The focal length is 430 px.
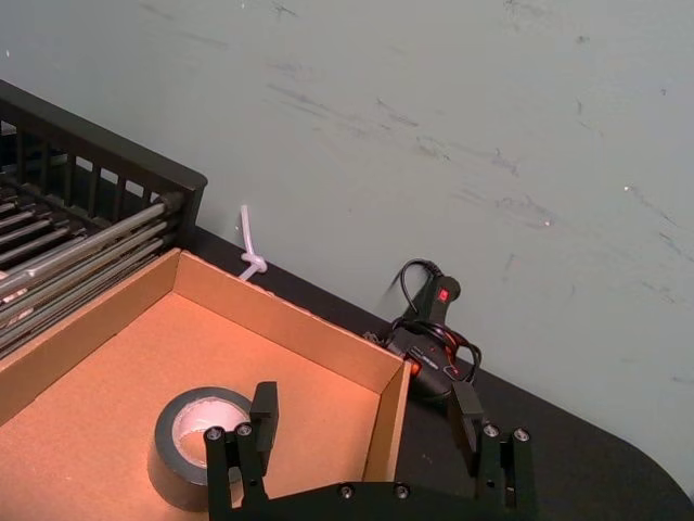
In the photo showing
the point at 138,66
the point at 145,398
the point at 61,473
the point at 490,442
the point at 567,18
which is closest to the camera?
the point at 490,442

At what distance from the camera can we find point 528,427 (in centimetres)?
37.3

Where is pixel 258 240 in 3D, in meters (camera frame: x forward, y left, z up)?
(0.434, 0.093, 0.027)

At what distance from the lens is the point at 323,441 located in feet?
0.915

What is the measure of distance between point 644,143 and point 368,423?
0.294m

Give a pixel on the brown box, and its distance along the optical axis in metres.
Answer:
(284,317), 0.327 metres

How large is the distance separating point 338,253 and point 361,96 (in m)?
0.145

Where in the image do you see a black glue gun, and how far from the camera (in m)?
[433, 331], 0.343 m

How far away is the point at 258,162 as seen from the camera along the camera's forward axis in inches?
15.84

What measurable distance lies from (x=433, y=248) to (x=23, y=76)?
45.4 centimetres

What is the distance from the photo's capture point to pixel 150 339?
0.294 metres

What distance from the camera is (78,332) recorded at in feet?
0.797

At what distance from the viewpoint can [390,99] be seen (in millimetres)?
351

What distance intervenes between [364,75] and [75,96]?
0.994 feet

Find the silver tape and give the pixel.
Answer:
[187,445]

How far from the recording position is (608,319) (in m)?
0.380

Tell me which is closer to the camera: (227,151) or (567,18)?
(567,18)

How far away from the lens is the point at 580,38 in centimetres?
30.4

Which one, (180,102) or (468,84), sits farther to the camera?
(180,102)

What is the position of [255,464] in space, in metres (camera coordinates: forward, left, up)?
(0.144, 0.032, -0.067)

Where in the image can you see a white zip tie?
(256, 263)
